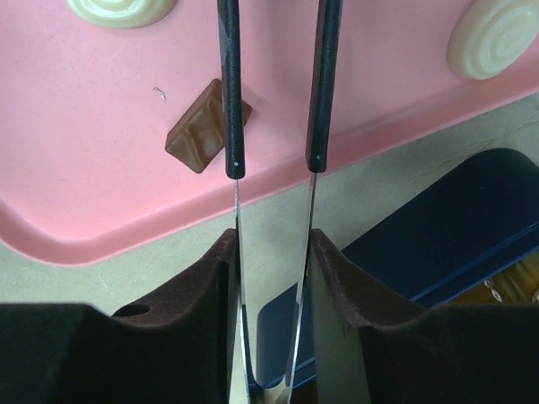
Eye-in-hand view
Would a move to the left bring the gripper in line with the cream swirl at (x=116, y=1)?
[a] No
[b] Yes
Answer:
b
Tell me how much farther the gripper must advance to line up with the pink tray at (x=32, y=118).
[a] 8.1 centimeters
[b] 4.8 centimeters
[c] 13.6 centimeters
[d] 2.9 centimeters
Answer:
b
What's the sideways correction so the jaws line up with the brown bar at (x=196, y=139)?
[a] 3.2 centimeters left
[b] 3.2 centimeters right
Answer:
a
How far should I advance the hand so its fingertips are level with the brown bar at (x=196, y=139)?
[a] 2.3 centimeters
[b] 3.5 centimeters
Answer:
b
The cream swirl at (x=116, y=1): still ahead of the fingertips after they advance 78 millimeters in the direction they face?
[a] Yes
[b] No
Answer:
b
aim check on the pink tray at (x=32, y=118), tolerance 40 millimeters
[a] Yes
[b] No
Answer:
b
